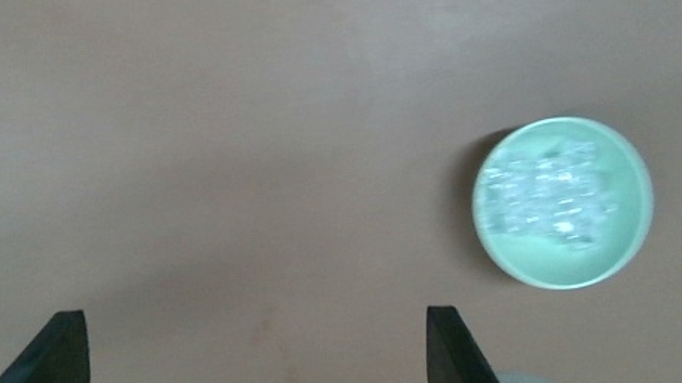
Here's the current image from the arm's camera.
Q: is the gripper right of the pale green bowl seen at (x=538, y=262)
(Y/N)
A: N.
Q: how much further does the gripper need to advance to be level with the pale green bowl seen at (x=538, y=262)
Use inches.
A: I'd say 11.5 inches.
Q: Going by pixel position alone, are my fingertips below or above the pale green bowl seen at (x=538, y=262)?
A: In the 2D image, the fingertips are below the pale green bowl seen at (x=538, y=262).
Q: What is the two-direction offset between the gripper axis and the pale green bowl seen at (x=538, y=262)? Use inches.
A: Move the gripper 8.3 inches to the right and 3.9 inches down.
